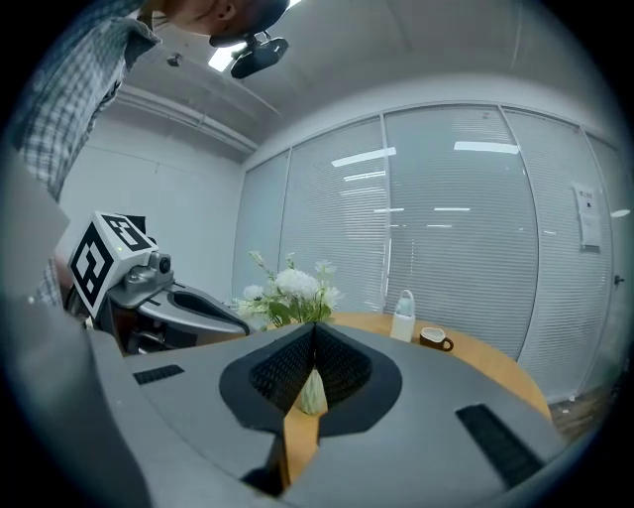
Find any flowers. Give the pixel, then the depth in meters. Write skip for anything that's not in the picture.

(286, 290), 0.22 m

